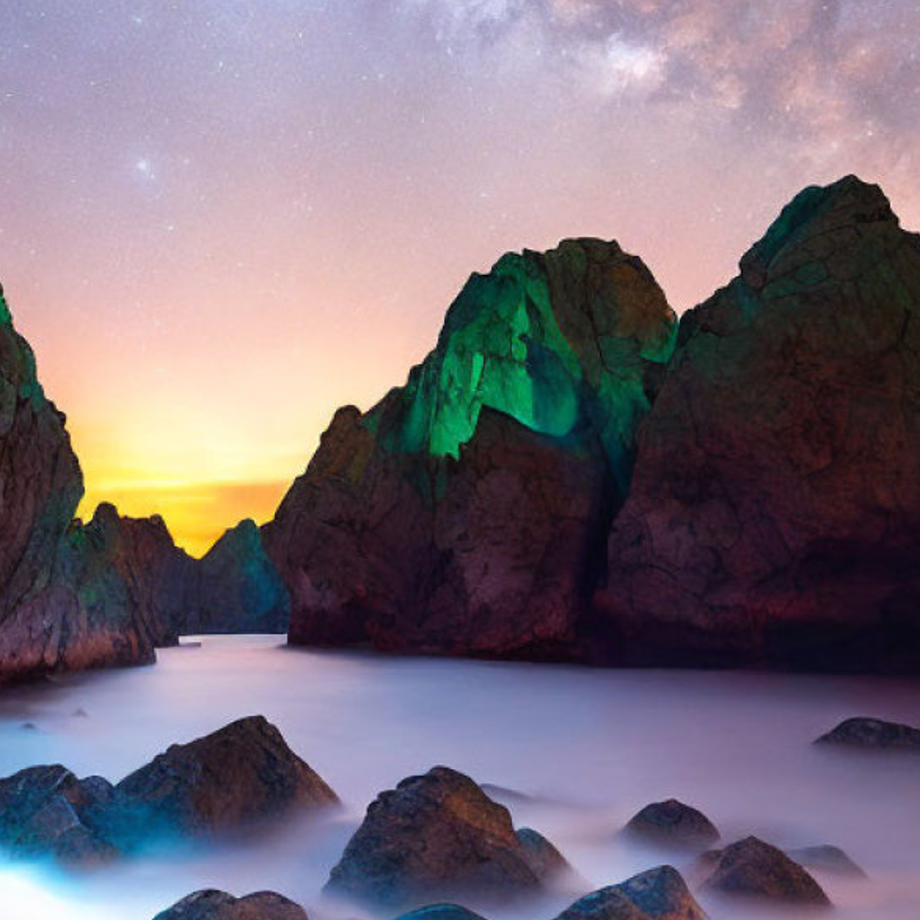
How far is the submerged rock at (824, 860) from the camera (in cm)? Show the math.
Opposite edges: (791, 856), (865, 873)
Actual size ≈ 33.6 cm
Size in pixels = √((865 - 791)² + (873 - 856)²) = 76 px
Focal length ≈ 850 px
Depth = focal length · actual size / size in pixels = 850 · 33.6 / 76 = 375.8 cm
